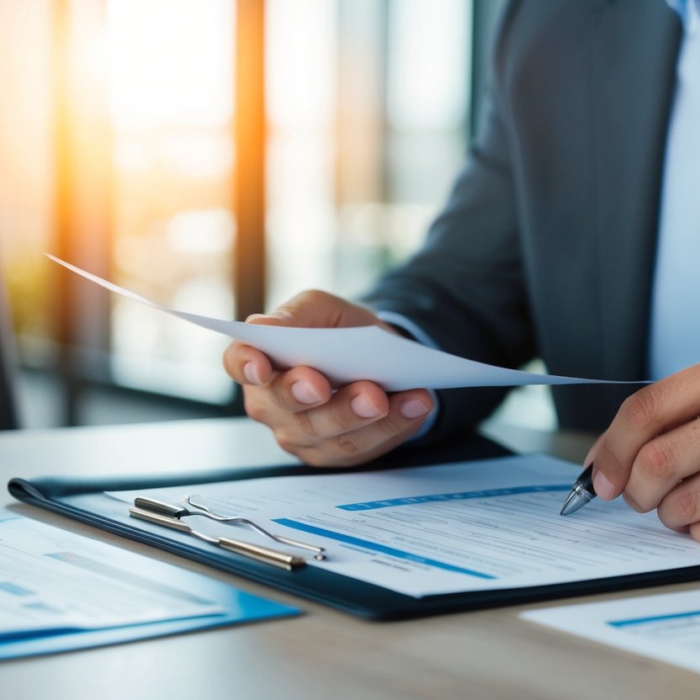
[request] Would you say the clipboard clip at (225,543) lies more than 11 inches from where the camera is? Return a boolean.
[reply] True
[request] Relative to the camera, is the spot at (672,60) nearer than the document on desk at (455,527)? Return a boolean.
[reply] False
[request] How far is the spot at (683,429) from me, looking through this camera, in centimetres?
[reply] Roughly 63.7 centimetres
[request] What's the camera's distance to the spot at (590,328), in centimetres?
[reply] Roughly 103.4 centimetres
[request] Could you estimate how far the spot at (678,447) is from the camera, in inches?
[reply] Roughly 25.0 inches
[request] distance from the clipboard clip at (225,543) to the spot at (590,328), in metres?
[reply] Roughly 0.472 metres
